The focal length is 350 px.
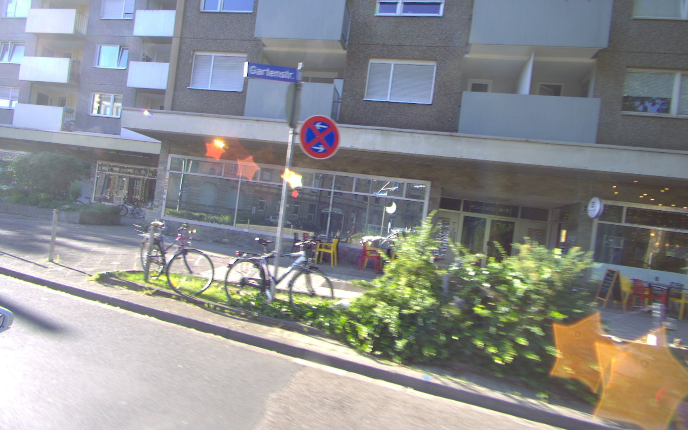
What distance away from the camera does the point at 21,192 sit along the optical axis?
15669 millimetres

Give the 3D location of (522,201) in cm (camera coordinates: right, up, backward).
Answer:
(592, 74, -1180)

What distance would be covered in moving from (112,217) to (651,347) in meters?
17.2

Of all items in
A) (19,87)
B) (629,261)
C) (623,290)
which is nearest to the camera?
(623,290)

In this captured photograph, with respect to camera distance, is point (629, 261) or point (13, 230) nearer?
point (13, 230)

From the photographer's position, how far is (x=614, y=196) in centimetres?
1035

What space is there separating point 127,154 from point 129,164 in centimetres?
52

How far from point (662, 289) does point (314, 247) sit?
989 centimetres

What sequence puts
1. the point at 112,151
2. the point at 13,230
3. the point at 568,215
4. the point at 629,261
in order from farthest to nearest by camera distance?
1. the point at 112,151
2. the point at 629,261
3. the point at 568,215
4. the point at 13,230

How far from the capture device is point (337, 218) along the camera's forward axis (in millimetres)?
12039

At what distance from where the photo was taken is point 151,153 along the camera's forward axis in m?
18.2

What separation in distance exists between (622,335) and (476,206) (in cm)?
787

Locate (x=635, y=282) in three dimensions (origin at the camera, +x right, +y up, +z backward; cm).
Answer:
(753, -145, -919)

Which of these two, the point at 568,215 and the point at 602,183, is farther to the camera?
the point at 568,215

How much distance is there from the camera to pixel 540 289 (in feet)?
12.3

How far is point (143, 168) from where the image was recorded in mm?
19884

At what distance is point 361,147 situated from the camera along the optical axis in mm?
10385

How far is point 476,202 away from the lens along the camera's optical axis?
13774 mm

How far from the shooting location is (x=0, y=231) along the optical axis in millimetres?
9686

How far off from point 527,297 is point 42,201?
56.9ft

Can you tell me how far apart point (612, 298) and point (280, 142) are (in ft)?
35.4

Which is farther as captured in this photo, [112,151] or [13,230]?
[112,151]

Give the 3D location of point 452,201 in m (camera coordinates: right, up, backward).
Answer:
(4.22, 0.87, -13.94)
